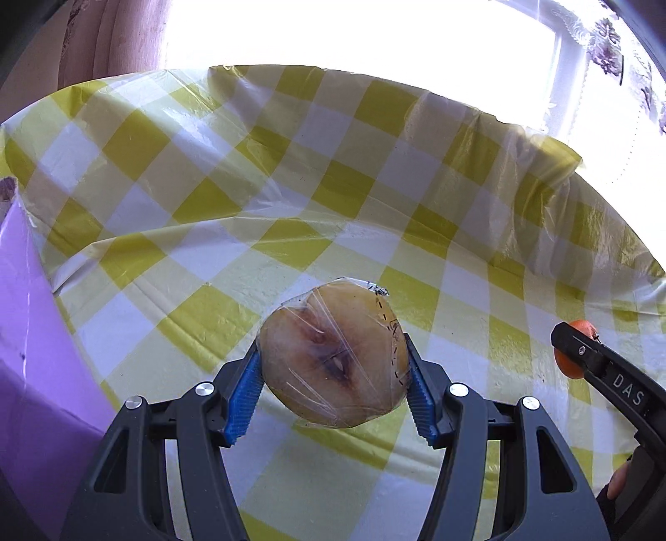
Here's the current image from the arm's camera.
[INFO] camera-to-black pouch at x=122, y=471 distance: Not in the image.
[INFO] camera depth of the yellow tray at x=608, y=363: Not in this picture.
